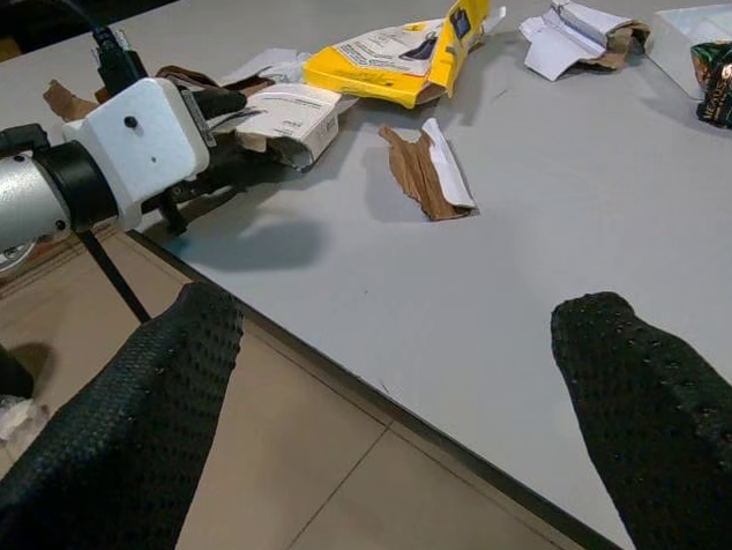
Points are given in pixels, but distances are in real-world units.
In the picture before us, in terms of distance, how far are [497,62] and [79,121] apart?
342mm

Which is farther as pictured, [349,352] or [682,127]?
[682,127]

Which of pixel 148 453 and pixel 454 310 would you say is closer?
pixel 148 453

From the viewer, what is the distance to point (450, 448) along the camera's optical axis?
17.5 centimetres

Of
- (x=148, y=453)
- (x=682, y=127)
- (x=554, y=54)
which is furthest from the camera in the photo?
(x=554, y=54)

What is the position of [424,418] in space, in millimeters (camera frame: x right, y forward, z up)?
(23, 182, -56)

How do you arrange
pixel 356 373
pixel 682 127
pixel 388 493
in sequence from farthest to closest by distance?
pixel 388 493 → pixel 682 127 → pixel 356 373

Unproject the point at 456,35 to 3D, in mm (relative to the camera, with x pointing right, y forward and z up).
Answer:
(72, 370, 191)

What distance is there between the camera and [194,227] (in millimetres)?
301

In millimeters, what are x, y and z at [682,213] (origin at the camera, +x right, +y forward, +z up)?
(165, 242, 32)

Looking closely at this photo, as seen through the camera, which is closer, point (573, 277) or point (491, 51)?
point (573, 277)

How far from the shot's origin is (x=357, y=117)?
1.250ft

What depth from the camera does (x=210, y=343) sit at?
0.273 feet

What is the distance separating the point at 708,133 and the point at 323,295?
0.858ft

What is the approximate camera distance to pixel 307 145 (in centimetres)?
30.5

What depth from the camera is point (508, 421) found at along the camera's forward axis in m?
0.176

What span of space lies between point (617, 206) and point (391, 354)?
15.2cm

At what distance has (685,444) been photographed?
6.1cm

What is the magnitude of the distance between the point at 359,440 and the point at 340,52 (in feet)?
2.483

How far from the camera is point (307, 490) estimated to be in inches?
34.83

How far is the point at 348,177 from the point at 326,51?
0.131 meters

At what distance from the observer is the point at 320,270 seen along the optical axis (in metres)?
0.253

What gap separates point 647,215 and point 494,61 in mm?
243
